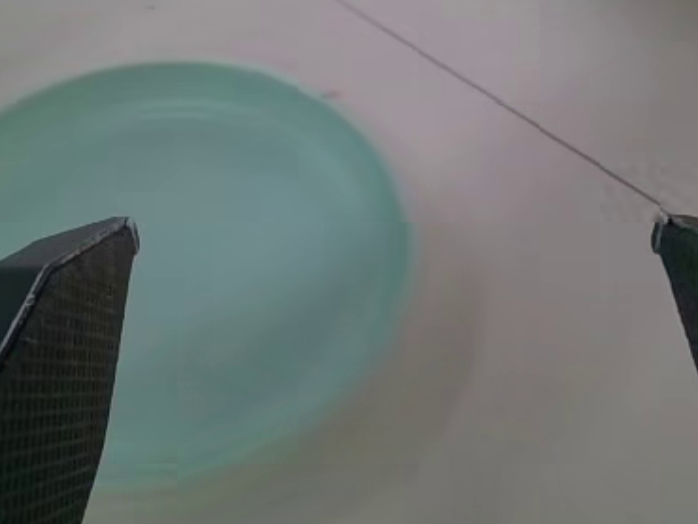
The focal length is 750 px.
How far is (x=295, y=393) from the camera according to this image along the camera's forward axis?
25.0 centimetres

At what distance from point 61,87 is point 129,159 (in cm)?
4.5

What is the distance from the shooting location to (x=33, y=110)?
30.0cm

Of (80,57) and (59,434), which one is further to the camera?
(80,57)

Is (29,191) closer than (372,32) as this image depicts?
Yes

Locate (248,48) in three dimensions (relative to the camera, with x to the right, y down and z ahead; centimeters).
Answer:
(-5.0, -10.8, 36.5)

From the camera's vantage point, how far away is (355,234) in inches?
11.43

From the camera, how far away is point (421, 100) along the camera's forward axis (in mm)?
354

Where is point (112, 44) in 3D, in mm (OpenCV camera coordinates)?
(-118, -109, 357)

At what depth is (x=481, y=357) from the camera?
271 millimetres

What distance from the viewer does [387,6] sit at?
39.7 cm

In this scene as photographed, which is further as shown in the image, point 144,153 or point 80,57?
point 80,57

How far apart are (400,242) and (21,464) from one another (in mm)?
228

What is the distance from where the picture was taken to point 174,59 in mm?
355

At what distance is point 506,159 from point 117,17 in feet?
0.685

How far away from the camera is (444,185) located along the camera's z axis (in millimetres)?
321

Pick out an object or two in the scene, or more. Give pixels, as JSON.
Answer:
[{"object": "plate", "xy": [166, 268]}]
